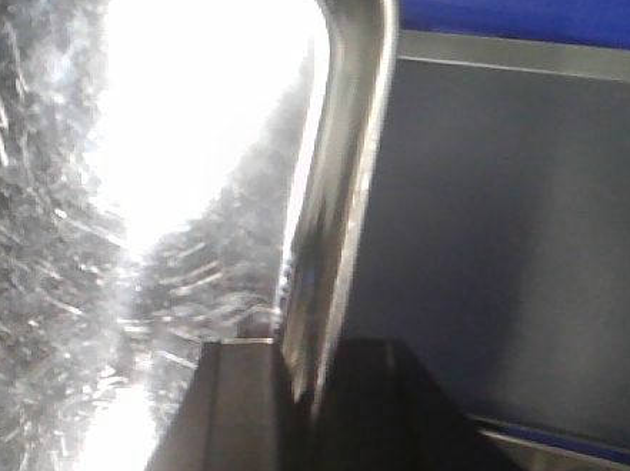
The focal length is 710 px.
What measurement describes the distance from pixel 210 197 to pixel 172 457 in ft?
0.221

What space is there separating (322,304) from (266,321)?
0.022 m

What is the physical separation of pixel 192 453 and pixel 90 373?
2.75 inches

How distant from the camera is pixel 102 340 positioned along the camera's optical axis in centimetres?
14.8

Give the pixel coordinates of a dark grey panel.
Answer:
(549, 250)

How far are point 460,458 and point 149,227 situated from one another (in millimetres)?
86

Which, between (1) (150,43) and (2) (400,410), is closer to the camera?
(2) (400,410)

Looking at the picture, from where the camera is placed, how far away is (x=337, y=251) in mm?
124

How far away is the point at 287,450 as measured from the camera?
8.9 centimetres

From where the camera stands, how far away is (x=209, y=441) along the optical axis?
88 mm

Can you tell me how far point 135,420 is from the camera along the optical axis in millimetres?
148

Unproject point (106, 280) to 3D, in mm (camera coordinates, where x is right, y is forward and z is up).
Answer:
(-43, 147, -9)

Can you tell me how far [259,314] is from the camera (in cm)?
14.1

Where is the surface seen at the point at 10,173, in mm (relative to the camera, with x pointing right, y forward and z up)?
(-64, 148, 13)

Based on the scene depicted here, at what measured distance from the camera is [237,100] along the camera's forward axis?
0.462 ft

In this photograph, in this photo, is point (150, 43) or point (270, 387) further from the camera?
point (150, 43)

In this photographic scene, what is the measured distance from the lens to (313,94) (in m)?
0.138

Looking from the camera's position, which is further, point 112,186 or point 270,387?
point 112,186
